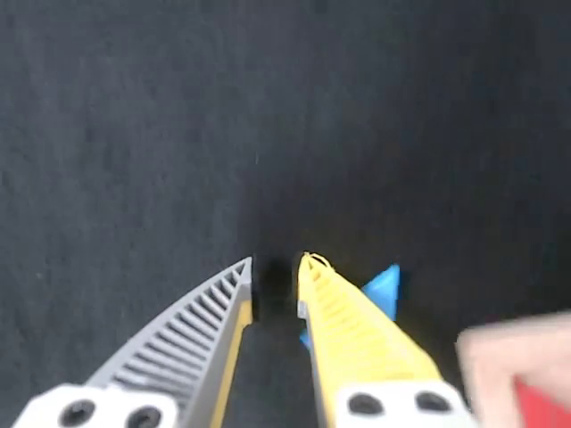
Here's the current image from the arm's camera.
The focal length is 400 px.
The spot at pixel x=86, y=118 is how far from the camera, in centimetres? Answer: 12.2
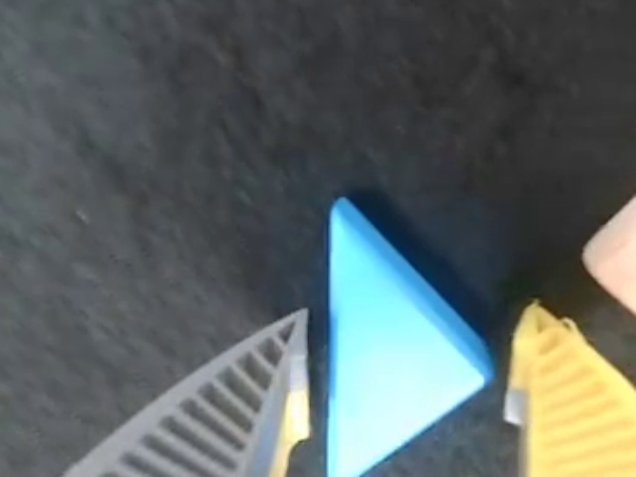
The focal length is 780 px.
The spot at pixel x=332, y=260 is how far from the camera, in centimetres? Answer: 10.3
